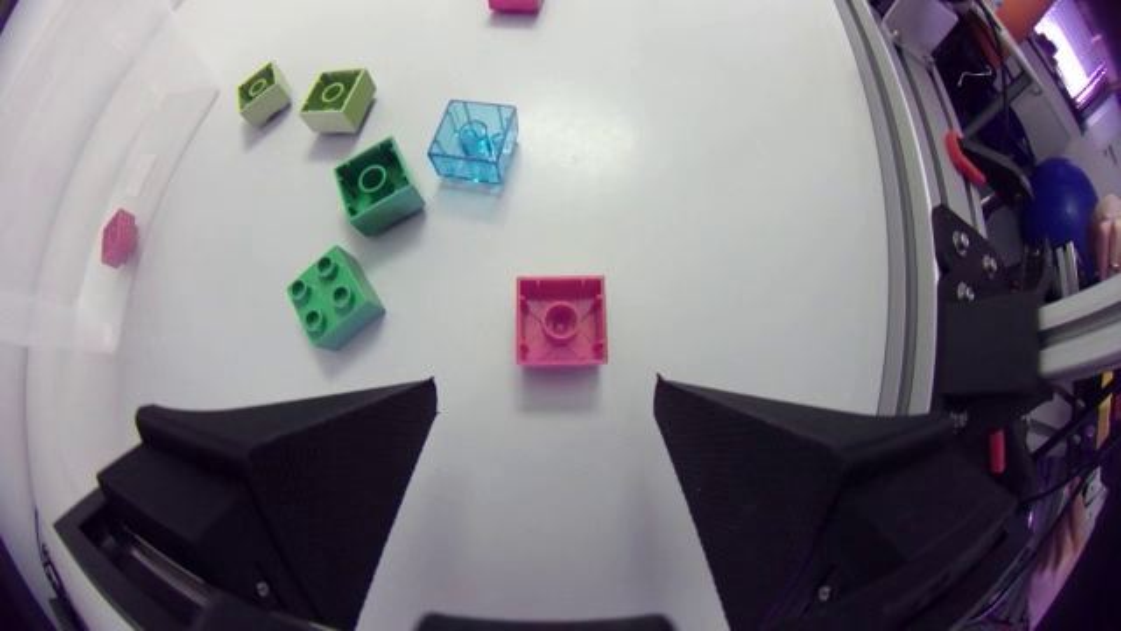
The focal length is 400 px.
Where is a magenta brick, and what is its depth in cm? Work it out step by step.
Pixel: (563, 304)
Endpoints: (517, 321), (605, 321)
Size in pixels = 605 − 517 = 88 px
Actual size ≈ 3.2 cm
Distance from the camera = focal length × actual size ÷ size in pixels = 400 × 3.2 ÷ 88 = 14.5 cm
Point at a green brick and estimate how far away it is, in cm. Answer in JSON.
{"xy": [333, 297], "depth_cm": 14.4}
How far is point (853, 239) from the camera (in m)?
0.168
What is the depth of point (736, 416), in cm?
6.6
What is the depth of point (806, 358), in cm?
15.4
